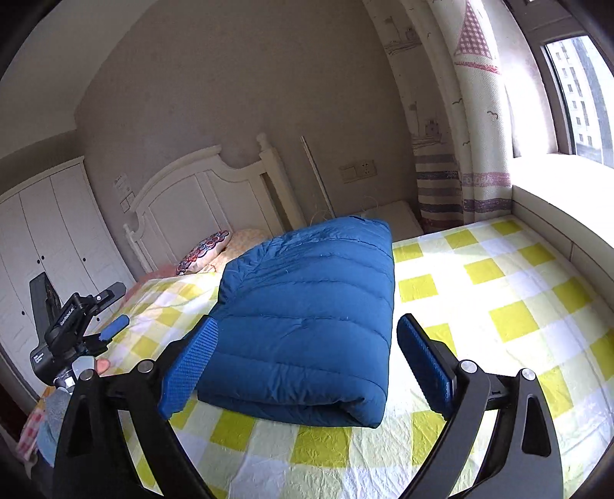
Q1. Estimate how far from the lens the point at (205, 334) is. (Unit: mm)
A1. 94 mm

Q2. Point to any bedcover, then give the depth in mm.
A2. (499, 299), 237 mm

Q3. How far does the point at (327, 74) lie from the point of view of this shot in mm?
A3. 888 mm

